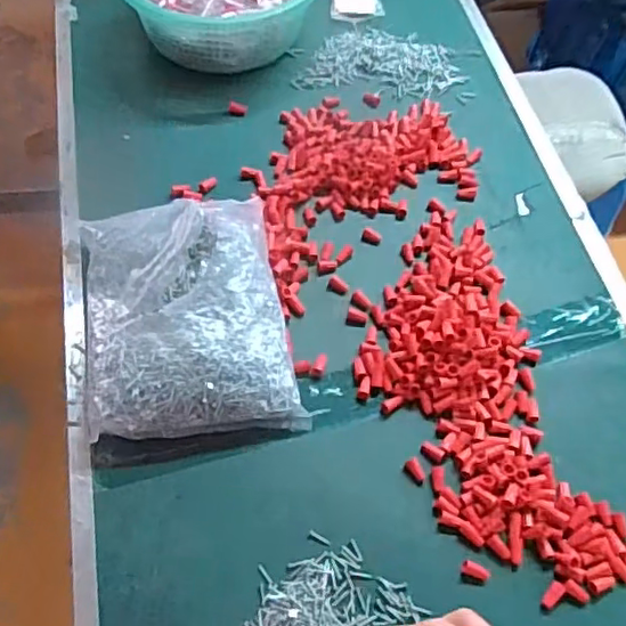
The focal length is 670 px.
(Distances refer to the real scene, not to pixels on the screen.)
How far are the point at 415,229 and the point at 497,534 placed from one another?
35.4 centimetres

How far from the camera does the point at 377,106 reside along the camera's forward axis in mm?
902

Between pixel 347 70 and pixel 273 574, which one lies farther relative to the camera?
pixel 347 70

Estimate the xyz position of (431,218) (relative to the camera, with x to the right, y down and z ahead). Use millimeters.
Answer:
(135, -108, 798)

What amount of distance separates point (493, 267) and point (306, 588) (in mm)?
404

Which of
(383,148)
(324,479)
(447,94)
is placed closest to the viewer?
(324,479)

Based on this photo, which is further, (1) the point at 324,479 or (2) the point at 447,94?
(2) the point at 447,94

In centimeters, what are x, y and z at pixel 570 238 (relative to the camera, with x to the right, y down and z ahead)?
(29.3, -8.3, 80.2)

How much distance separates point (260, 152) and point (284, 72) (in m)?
0.15

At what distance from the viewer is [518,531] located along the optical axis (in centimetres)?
59.6

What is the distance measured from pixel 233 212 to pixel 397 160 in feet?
0.78

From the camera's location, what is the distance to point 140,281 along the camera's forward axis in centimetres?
64.8

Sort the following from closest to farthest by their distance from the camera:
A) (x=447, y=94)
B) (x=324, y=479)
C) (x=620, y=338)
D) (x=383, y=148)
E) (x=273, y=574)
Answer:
1. (x=273, y=574)
2. (x=324, y=479)
3. (x=620, y=338)
4. (x=383, y=148)
5. (x=447, y=94)

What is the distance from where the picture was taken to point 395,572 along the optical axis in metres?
0.57

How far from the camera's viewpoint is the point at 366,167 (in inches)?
31.71

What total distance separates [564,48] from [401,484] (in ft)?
5.83

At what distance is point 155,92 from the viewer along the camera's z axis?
34.85 inches

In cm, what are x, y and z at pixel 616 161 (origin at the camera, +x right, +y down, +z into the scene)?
(51.1, -25.3, 120.5)

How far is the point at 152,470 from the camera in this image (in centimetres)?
60.3

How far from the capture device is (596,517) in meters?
0.61

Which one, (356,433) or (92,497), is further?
(356,433)

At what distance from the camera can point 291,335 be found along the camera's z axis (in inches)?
27.54

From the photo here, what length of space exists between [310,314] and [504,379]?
20.7cm
